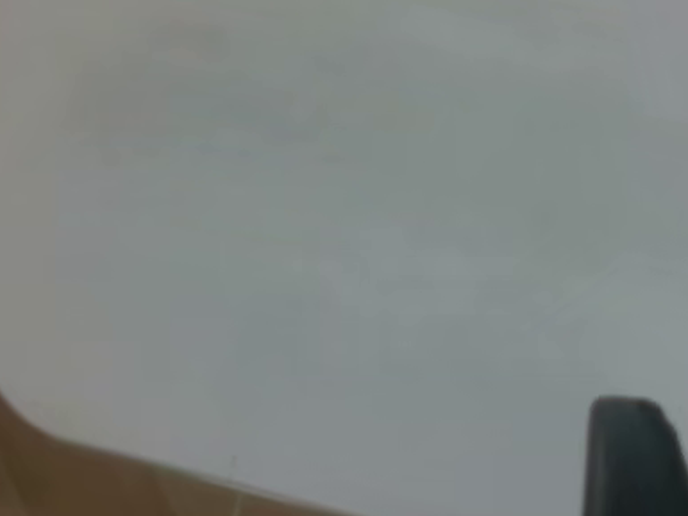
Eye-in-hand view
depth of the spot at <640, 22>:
46.4 cm
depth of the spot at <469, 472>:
40.6 cm
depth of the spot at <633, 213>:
43.7 cm
